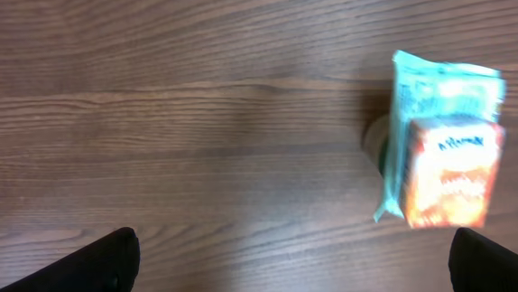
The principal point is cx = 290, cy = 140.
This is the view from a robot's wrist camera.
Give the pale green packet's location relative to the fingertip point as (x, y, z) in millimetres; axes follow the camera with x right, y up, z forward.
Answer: (104, 69, 105)
